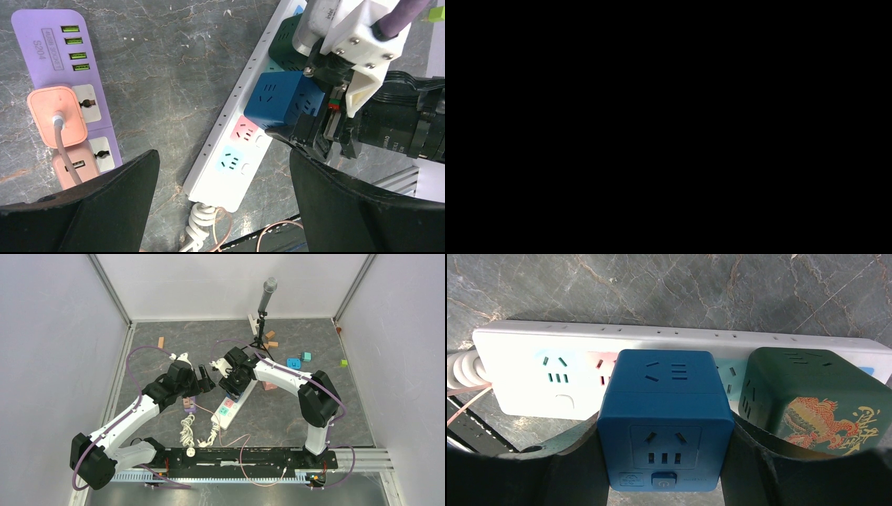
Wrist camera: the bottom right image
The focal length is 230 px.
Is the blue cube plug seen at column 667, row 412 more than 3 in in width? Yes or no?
no
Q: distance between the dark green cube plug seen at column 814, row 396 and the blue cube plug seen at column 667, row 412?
7 cm
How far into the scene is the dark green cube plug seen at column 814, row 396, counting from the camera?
11 cm
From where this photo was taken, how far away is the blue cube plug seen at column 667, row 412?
10 cm
